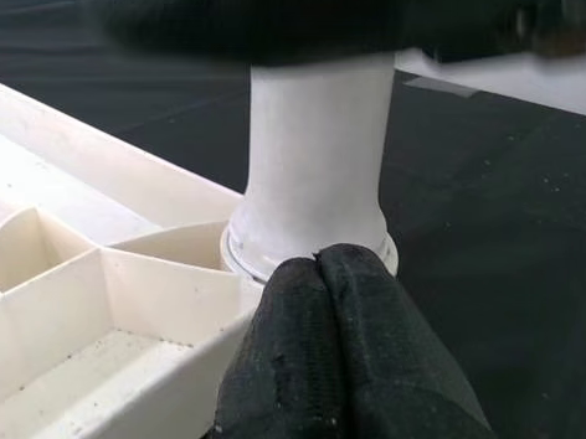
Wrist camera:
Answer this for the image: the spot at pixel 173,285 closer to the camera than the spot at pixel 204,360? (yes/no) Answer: No
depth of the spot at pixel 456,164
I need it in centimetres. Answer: Roughly 36.6 centimeters
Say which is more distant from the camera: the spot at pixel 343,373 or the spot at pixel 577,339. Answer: The spot at pixel 577,339
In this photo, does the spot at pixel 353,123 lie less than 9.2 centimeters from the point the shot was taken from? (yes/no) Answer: No
